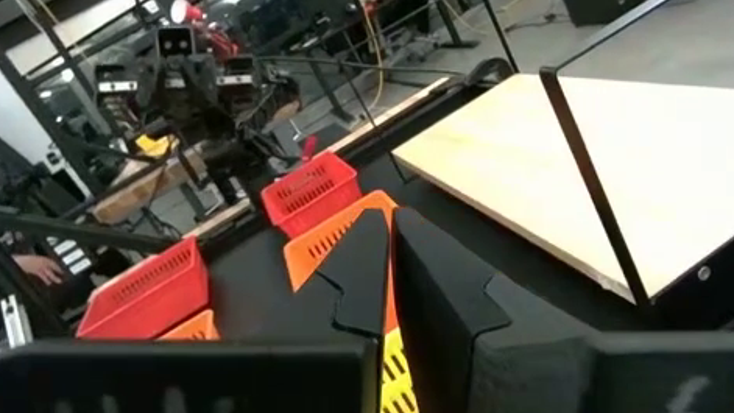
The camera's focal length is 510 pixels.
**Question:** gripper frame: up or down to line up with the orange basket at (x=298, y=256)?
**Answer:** down

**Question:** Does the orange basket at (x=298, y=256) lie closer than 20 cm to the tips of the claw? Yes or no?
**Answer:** no

